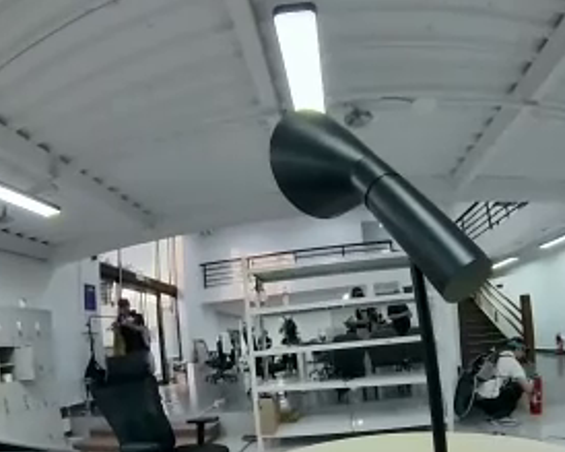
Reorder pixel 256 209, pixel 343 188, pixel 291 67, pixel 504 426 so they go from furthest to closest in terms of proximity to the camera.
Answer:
pixel 256 209 → pixel 504 426 → pixel 291 67 → pixel 343 188

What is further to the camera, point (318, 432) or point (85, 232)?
point (85, 232)

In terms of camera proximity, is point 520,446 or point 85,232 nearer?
point 520,446

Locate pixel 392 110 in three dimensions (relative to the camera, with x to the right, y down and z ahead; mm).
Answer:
(902, -1013, 2672)

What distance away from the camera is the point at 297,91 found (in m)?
1.95

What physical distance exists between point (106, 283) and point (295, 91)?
488.0 centimetres

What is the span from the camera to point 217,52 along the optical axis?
202.3 cm

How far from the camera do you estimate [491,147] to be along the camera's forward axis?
107.32 inches

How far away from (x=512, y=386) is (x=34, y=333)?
18.892 feet

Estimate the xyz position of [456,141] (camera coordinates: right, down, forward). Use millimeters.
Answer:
(1704, -937, 3028)

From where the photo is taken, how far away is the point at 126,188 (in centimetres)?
341.4

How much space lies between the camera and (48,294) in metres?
4.19

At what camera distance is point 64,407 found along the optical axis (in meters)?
3.65

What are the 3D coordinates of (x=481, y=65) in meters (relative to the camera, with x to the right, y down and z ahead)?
(1.379, -1.263, 2.098)

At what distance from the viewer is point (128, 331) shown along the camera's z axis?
422.4 cm

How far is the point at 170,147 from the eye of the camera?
2888 mm

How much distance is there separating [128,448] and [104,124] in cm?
235.4

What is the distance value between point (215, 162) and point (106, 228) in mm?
2068

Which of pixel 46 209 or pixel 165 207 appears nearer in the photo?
pixel 46 209

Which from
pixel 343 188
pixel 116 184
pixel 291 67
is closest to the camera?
pixel 343 188

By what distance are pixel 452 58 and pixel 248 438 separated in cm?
401.5

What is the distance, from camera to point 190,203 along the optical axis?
3921 mm

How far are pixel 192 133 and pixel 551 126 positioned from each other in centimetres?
329.3
